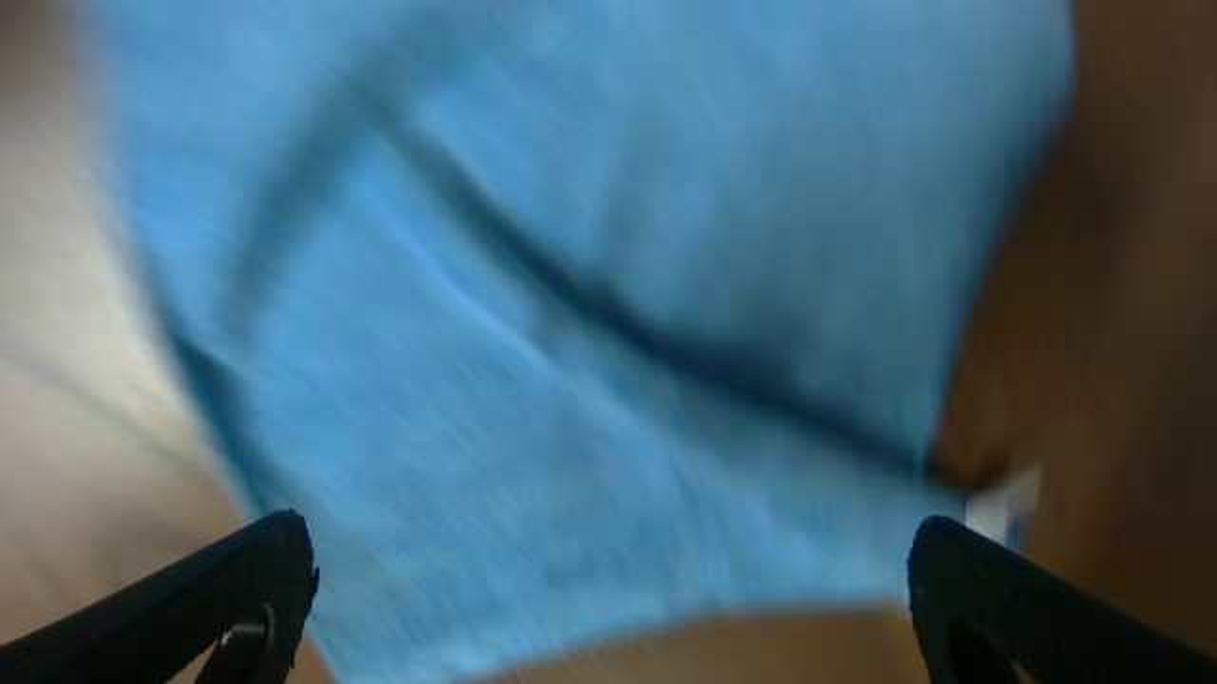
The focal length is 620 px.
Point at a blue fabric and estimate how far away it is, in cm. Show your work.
Location: (563, 244)
Edge pixels: (172, 341), (957, 341)
Apparent size = 957 − 172 = 785 px
Real size ≈ 27.9 cm
Distance = focal length × real size ÷ apparent size = 620 × 27.9 ÷ 785 = 22.0 cm
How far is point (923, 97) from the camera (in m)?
0.203
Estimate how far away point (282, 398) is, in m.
0.217
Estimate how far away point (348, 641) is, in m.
0.245
